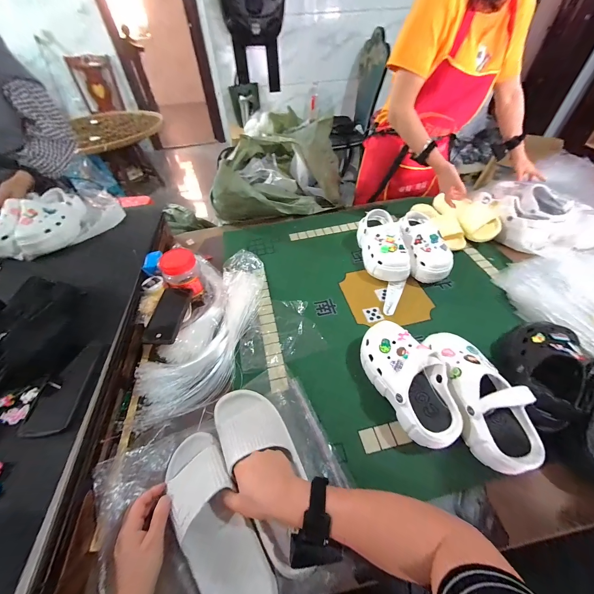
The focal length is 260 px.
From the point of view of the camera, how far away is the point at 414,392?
482 millimetres

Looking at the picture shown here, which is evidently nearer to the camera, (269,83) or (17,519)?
(17,519)

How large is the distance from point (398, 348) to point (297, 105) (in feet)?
8.411

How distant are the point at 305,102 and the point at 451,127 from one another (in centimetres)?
192.5

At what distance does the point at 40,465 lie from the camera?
393mm

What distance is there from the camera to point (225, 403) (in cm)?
52.1

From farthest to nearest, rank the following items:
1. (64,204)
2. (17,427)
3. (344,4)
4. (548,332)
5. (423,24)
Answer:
(344,4)
(64,204)
(423,24)
(548,332)
(17,427)

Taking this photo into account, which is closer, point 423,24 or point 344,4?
point 423,24

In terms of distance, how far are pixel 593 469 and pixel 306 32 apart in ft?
9.047

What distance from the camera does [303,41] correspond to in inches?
78.35

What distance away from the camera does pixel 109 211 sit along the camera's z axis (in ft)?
2.741

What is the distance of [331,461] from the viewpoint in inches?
18.24

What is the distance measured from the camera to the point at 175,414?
0.519 meters

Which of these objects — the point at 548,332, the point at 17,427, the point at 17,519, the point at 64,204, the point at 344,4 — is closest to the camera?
the point at 17,519

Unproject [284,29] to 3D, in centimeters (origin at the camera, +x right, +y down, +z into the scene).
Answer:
(-9.1, -195.3, 190.6)

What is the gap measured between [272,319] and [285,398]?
0.215m

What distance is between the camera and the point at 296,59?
2.066 meters

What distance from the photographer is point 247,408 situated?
50.2 centimetres

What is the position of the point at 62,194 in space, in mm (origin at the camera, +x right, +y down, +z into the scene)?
(-740, -321, 821)

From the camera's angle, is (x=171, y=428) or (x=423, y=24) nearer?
(x=171, y=428)

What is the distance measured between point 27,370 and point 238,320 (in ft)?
1.313

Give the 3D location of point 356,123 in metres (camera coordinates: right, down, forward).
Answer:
(0.504, -1.484, 2.229)

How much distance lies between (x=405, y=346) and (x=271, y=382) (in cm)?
29.3
